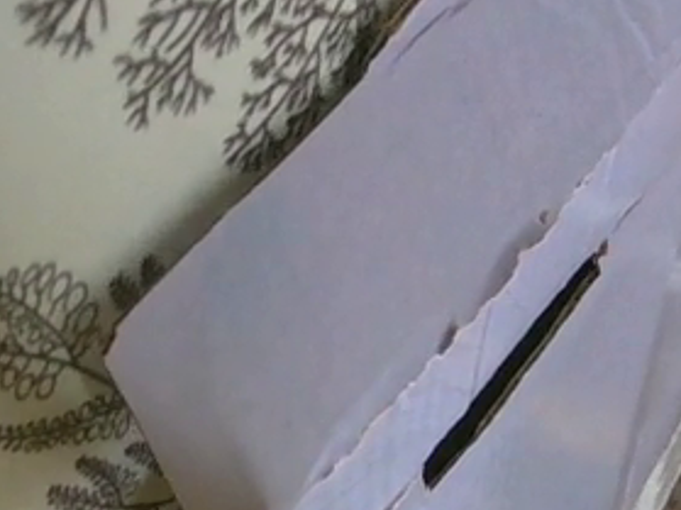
Q1. am i right that the point at (501, 191) is further from camera than the point at (203, 52)
Yes or no?
A1. yes

Q2. the depth at the point at (347, 501)?
A2. About 11.1 cm from the camera.

Q3. Distance from camera: which is greater, the point at (552, 157) or the point at (230, 396)?
A3. Probably the point at (552, 157).

Q4. Say the depth of the point at (350, 308).
A4. I'd estimate 9.6 cm.

